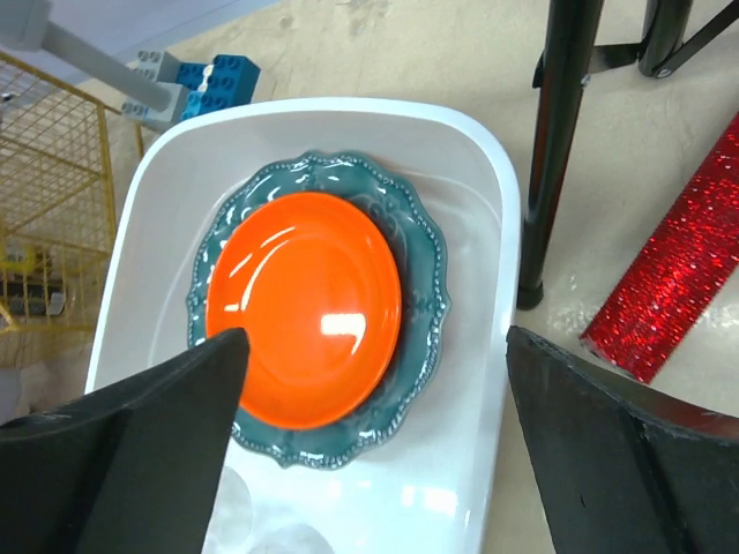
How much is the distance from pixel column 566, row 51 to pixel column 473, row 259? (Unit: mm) 169mm.
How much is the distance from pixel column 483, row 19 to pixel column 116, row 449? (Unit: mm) 330mm.
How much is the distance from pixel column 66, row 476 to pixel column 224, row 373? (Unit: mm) 65mm.
